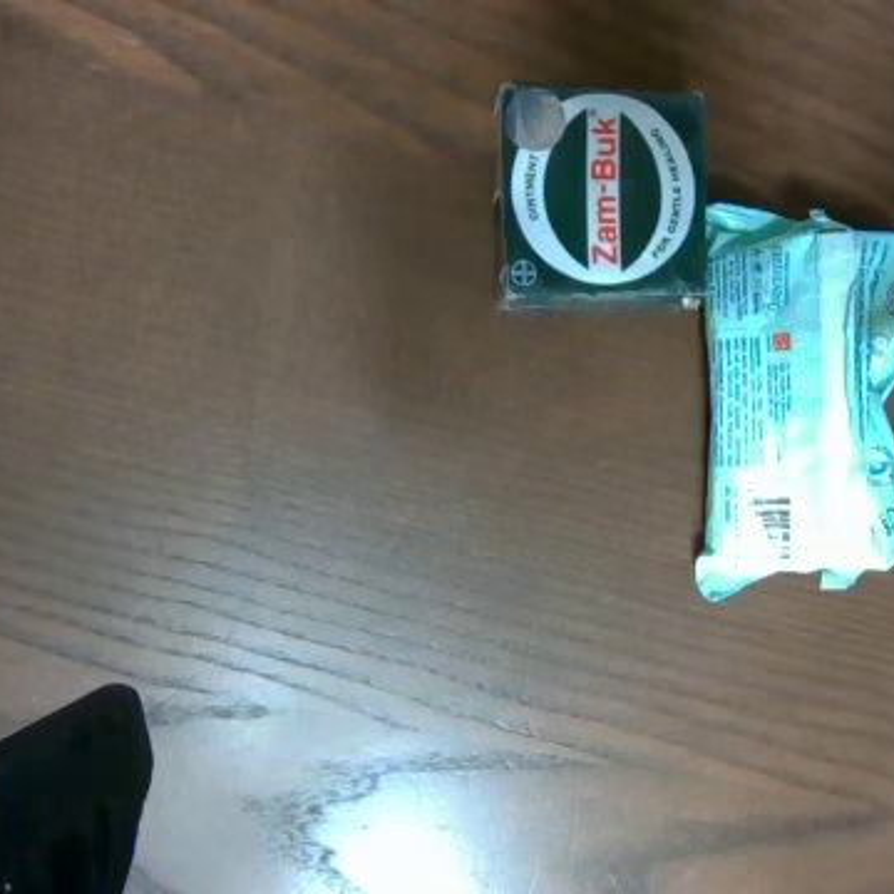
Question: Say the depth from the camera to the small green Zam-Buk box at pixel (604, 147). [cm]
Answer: The camera is 23.8 centimetres from the small green Zam-Buk box at pixel (604, 147).

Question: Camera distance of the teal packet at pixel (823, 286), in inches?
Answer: About 9.7 inches from the camera.

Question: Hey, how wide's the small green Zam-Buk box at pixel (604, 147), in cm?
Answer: About 6.2 centimetres across.

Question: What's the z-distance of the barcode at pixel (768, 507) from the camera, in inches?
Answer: I'd say 9.5 inches.

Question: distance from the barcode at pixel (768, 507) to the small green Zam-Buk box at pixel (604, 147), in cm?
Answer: About 11.7 centimetres apart.

